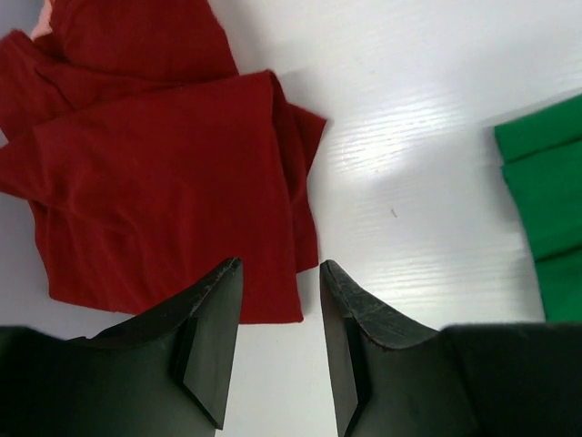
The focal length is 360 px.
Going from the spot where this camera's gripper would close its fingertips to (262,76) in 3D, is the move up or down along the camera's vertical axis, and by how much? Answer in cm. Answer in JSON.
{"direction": "up", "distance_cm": 10.2}

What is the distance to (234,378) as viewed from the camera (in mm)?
356

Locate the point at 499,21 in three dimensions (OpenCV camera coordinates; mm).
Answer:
(112, -109, 191)

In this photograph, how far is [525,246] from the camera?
0.215 m

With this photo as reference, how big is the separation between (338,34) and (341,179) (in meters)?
0.094

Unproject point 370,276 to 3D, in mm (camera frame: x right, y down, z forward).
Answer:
(57, 39, 263)

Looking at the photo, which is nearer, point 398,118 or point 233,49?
point 398,118

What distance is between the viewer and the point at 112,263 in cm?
28.4

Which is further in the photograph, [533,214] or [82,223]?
[82,223]

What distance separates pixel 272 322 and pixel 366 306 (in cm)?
20.1

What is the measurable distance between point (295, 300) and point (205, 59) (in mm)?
175

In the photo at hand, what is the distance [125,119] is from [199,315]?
0.598ft

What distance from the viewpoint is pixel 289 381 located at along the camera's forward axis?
1.067 feet

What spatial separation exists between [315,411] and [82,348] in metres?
0.323

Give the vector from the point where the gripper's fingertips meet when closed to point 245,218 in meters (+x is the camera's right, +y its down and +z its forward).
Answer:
(-0.025, -0.020, 0.083)

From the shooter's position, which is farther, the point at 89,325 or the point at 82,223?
the point at 89,325

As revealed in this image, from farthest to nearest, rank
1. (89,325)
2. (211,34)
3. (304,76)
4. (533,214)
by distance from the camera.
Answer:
1. (89,325)
2. (304,76)
3. (211,34)
4. (533,214)

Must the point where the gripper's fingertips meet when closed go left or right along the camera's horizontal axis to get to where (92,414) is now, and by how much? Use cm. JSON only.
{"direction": "left", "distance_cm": 2.1}

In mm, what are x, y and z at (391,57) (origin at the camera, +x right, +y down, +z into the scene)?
(60, -102, 217)

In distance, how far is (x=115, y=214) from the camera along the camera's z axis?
10.32 inches

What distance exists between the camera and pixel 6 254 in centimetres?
30.8

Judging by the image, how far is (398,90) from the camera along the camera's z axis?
22.1cm

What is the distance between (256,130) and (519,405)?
198mm

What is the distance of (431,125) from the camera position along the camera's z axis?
0.219 meters

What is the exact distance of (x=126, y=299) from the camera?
0.293 m

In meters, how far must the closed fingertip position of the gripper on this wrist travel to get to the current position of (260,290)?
0.114

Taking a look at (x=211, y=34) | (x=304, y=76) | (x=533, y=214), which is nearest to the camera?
(x=533, y=214)
